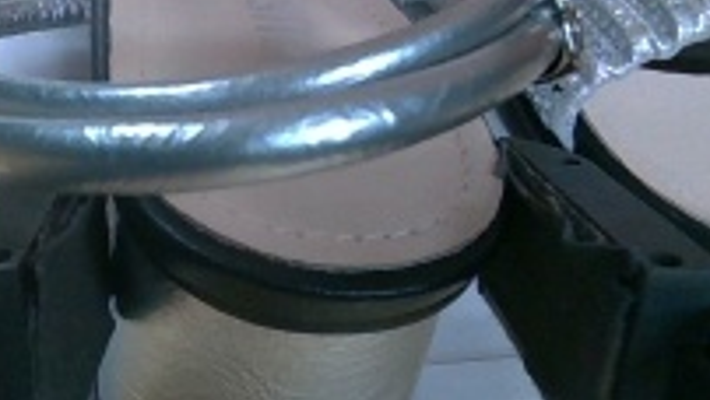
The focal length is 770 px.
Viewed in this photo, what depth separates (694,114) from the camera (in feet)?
0.616

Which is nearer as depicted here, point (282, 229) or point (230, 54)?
point (282, 229)

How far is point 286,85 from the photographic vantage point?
78mm

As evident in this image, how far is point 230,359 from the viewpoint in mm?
86

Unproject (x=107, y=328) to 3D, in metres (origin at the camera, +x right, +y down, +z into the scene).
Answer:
(-0.032, 0.016, 0.094)

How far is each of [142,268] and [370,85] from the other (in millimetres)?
33

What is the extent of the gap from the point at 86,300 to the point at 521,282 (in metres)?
0.054

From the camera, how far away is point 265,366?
8.7 centimetres

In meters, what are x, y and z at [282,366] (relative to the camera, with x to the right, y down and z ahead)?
(-0.008, 0.019, 0.087)

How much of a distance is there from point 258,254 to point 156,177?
14 millimetres

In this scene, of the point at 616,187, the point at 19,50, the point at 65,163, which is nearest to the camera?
the point at 65,163

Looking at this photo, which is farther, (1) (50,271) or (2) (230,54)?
(2) (230,54)

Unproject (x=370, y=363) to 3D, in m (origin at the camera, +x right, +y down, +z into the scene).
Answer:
(0.002, 0.019, 0.091)

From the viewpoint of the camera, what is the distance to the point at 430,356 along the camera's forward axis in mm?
142

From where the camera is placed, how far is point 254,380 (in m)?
0.088

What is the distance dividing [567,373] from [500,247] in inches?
0.77

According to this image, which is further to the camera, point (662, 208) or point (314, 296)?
point (662, 208)

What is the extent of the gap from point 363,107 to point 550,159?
0.036 metres

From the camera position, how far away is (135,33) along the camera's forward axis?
0.112 m

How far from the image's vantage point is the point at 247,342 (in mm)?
85

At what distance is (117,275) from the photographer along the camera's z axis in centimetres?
9.2

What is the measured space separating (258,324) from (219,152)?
21 mm

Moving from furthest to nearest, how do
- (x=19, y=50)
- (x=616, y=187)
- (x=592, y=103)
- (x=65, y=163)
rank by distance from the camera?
(x=592, y=103) > (x=19, y=50) > (x=616, y=187) > (x=65, y=163)
